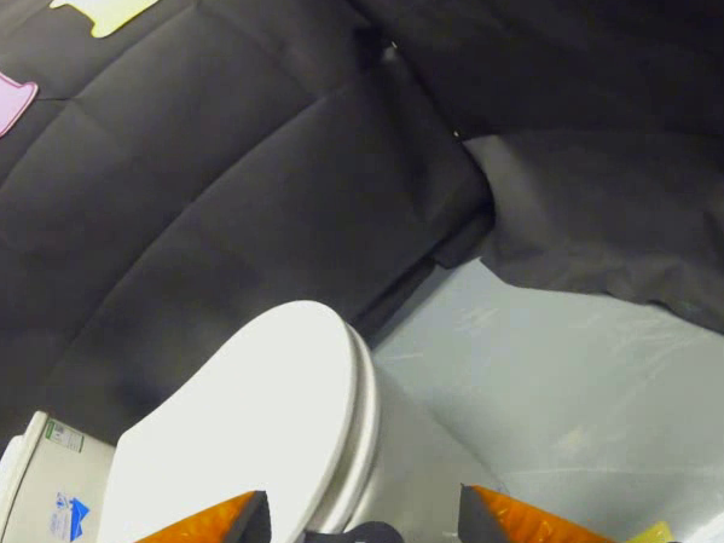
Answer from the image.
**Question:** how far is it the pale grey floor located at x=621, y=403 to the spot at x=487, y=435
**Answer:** roughly 29.8 cm

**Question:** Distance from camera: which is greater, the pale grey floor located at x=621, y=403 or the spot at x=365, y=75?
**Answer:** the spot at x=365, y=75

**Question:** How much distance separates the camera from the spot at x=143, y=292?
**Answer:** roughly 77.1 cm

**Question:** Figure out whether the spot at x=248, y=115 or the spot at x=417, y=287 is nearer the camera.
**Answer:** the spot at x=248, y=115

